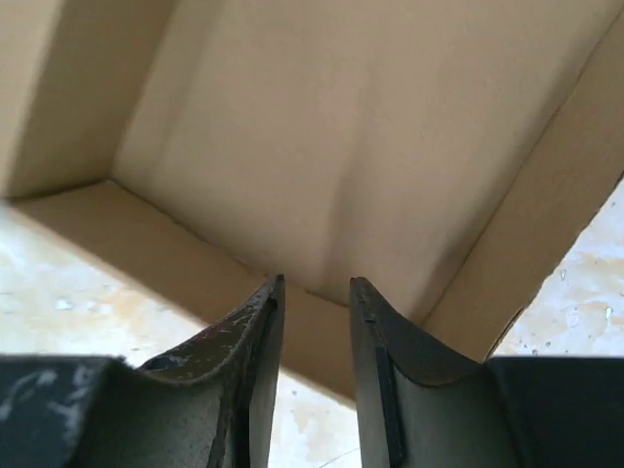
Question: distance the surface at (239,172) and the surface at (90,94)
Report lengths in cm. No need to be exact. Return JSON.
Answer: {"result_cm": 7}

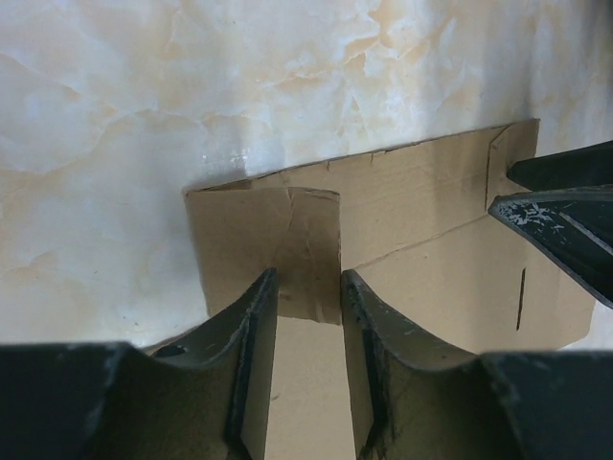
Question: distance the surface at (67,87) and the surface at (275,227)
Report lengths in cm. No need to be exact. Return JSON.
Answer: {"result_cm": 8}

